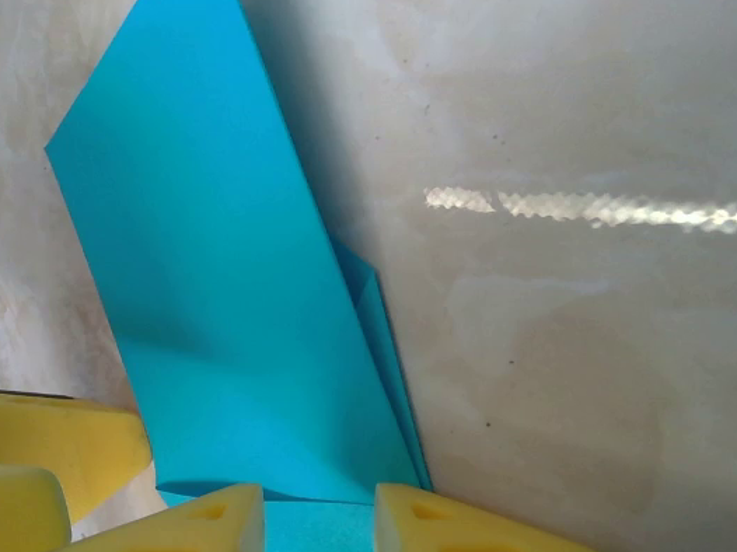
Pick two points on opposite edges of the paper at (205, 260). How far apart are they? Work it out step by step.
Real span ≈ 9.8 cm
Opposite edges: (119, 30), (293, 495)
Span in pixels = √((293 - 119)² + (495 - 30)²) = 496 px
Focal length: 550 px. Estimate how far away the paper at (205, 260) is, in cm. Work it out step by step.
Distance = focal length · real span / span in pixels = 550 · 9.8 / 496 = 10.9 cm
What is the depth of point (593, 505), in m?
0.069
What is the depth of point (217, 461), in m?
0.125
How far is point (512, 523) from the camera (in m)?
0.075
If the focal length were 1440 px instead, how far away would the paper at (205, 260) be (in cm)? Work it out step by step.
Distance = focal length · real span / span in pixels = 1440 · 9.8 / 496 = 28.5 cm
